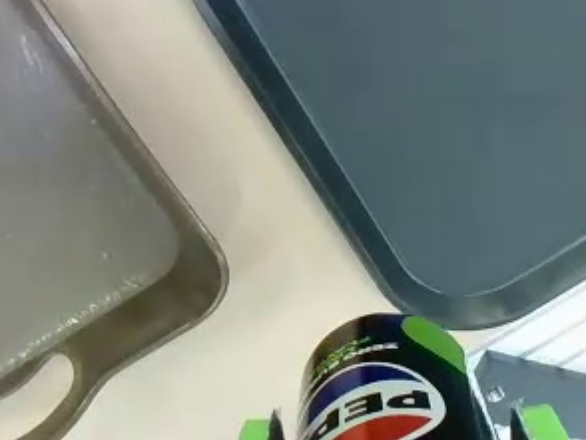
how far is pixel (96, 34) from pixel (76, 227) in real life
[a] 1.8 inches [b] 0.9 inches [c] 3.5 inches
c

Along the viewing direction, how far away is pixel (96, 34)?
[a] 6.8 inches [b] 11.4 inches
b

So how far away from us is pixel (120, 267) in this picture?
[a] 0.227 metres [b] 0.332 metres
b

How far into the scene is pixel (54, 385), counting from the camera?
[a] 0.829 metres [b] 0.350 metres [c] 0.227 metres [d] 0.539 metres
b

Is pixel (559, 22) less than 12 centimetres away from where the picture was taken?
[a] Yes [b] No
b

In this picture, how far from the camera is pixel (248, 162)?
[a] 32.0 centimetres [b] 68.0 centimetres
a

